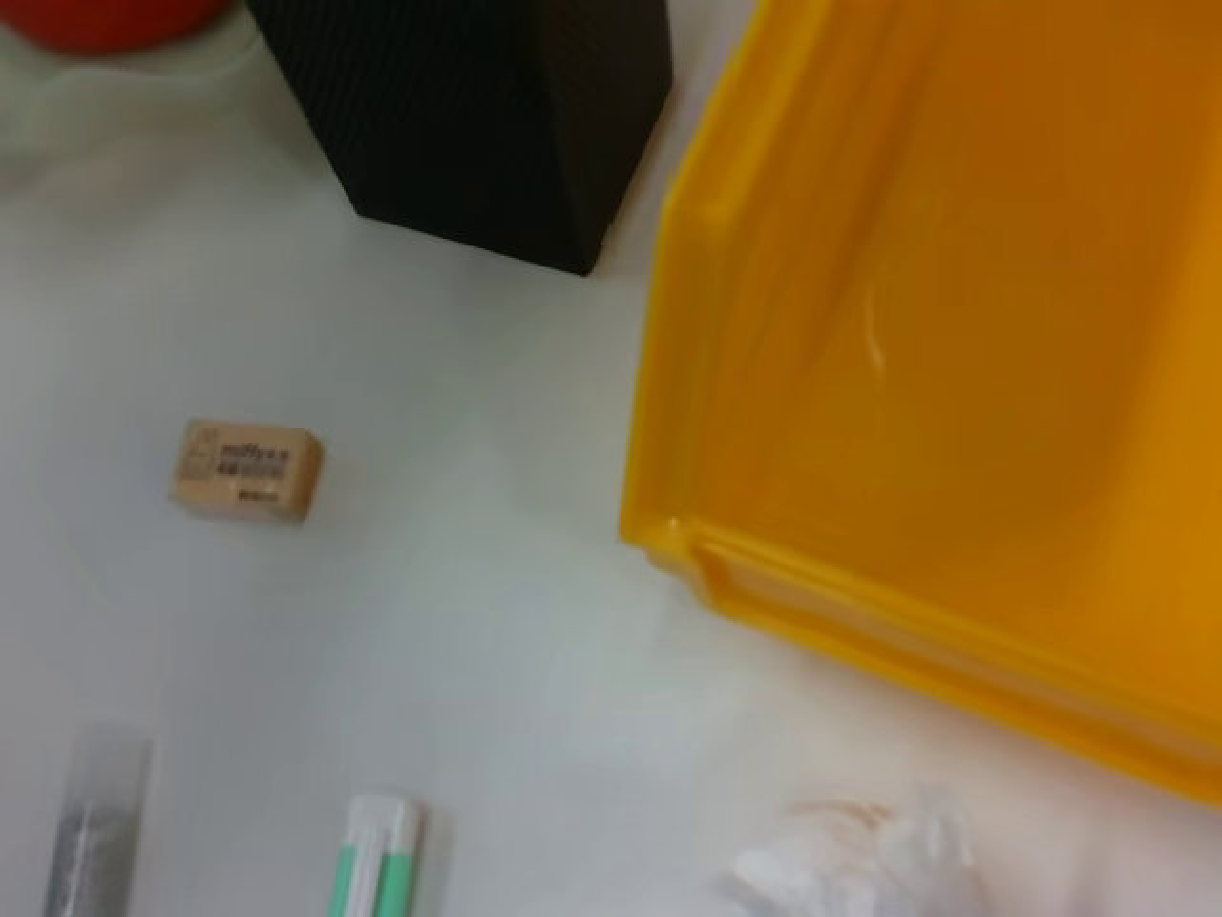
What's the depth of the eraser in this frame?
[a] 283 mm [b] 527 mm
=> [a] 283 mm
width check, the eraser vs 10 mm: is it wider
[a] No [b] Yes
=> [b] Yes
The eraser, length end to end?
[a] 56 mm [b] 33 mm
=> [b] 33 mm
how far is the paper ball at (860,881) from the eraser at (245,469) in real life
[a] 353 mm [b] 170 mm [c] 733 mm
=> [b] 170 mm
